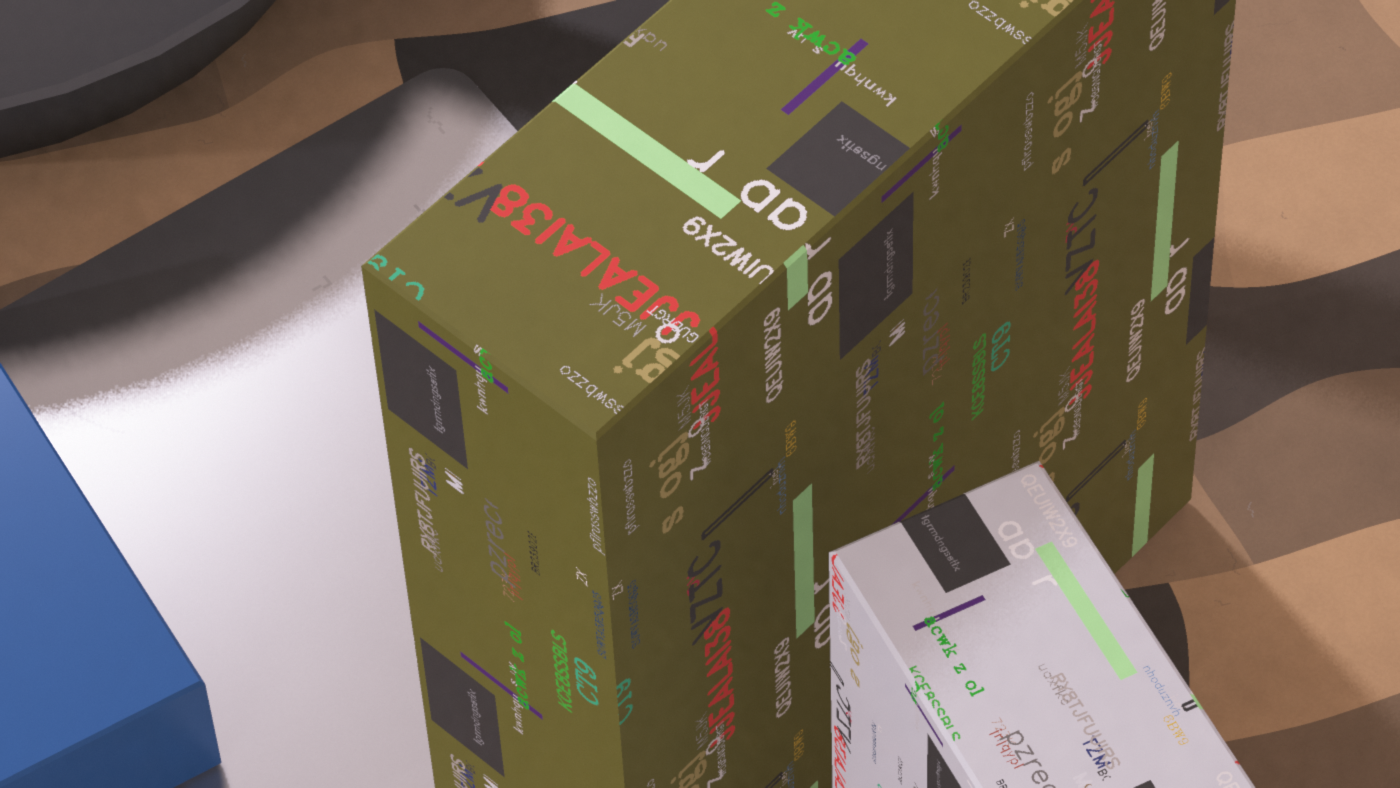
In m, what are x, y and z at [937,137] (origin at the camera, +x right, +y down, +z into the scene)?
(0.040, -0.043, 0.841)

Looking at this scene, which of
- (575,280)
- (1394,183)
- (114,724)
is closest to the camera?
(575,280)

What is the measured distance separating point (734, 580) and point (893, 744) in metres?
0.058

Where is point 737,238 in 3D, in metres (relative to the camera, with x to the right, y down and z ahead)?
(0.006, -0.026, 0.828)

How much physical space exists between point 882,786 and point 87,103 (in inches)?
11.93

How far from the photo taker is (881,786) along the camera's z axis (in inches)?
33.63

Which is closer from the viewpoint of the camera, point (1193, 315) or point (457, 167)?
point (1193, 315)

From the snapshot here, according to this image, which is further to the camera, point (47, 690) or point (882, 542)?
point (47, 690)

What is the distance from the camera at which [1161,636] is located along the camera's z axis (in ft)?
3.352

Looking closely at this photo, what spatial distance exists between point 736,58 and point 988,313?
0.265 feet

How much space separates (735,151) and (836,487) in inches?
3.18

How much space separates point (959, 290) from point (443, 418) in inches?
3.95

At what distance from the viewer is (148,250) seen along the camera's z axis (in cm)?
108.5

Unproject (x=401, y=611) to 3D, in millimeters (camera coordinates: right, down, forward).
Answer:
(-61, 45, 1030)

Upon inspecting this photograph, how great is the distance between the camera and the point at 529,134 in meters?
0.841

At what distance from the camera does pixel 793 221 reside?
829mm

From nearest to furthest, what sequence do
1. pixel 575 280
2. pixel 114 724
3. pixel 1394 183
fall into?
1. pixel 575 280
2. pixel 114 724
3. pixel 1394 183

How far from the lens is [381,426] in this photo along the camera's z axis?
1057mm

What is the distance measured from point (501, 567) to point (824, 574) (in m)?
0.071

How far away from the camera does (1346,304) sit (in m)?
1.068

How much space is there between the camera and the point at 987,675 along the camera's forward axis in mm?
810

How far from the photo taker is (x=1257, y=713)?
1010 mm

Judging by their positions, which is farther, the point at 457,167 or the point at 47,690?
the point at 457,167
